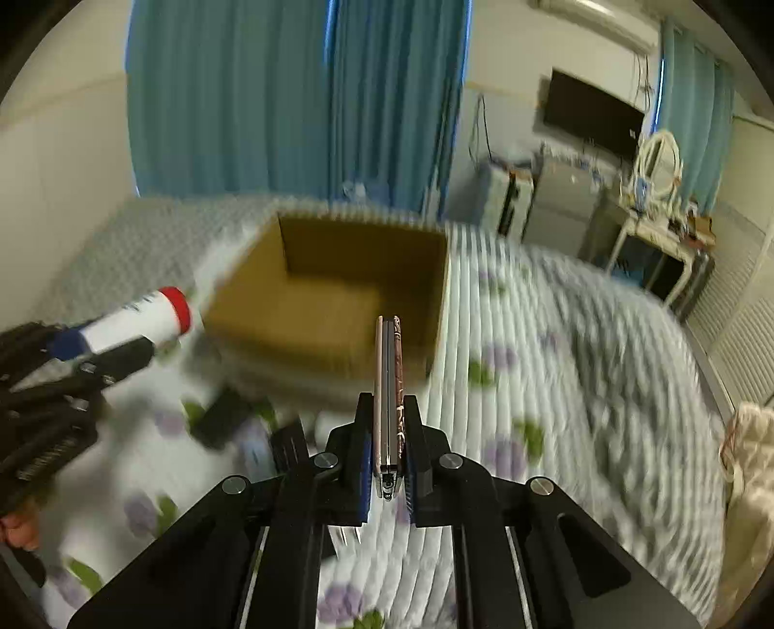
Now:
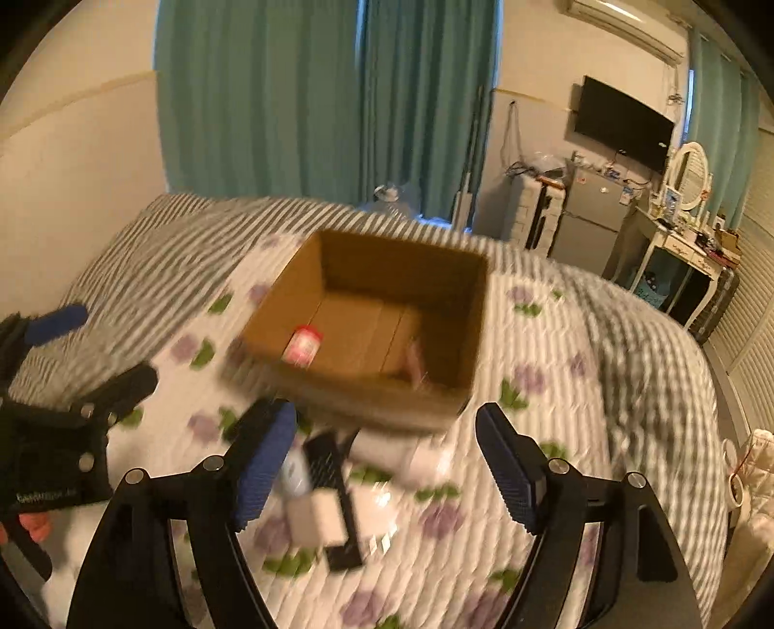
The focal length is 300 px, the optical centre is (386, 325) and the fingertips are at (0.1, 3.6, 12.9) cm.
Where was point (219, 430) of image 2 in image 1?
[187, 424]
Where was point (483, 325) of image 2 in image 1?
[445, 301]
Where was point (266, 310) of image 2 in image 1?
[228, 293]
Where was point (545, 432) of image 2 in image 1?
[519, 406]
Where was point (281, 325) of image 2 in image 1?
[244, 307]
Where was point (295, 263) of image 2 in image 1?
[255, 246]
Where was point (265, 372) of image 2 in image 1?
[229, 357]
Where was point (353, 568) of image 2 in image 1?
[325, 559]
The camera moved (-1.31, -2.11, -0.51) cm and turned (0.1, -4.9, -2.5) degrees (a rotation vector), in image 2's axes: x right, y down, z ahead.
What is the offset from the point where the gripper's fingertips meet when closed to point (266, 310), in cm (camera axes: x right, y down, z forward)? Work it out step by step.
Match in image 1: (228, 293)
Lens distortion: too large to triangulate
Depth by eye ≈ 29.7 cm
Right of the camera ≈ -12.6 cm
Down from the camera ≈ -1.5 cm
From the fingertips = (right, down, depth) - fingertips = (-12.6, -1.5, 29.7) - (0.1, 3.6, 12.9) = (-12.7, -5.1, 16.8) cm
If I closed now, would that point be between the fingertips? no
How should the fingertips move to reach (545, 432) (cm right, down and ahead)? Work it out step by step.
Match in image 1: (519, 406)
Lens distortion: too large to triangulate
Depth by eye ≈ 27.4 cm
Right of the camera ≈ 17.1 cm
Down from the camera ≈ 11.5 cm
From the fingertips = (right, down, depth) - fingertips = (17.1, 11.5, 27.4) - (0.1, 3.6, 12.9) = (17.0, 7.9, 14.5) cm
If I closed now, would that point be between the fingertips? no
